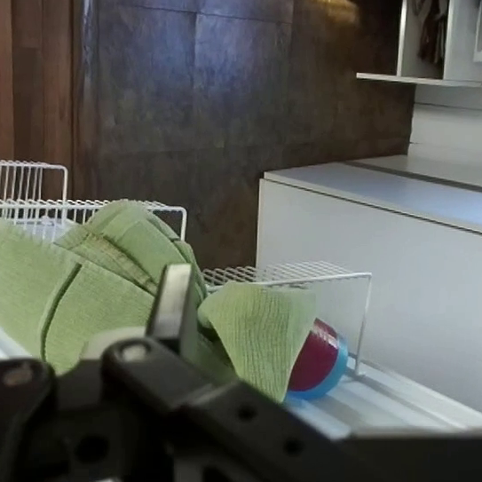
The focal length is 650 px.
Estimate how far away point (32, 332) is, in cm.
44.6
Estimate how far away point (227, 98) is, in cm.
153.7
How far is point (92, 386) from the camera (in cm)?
11.3
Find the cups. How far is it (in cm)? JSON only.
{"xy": [319, 356], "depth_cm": 62.2}
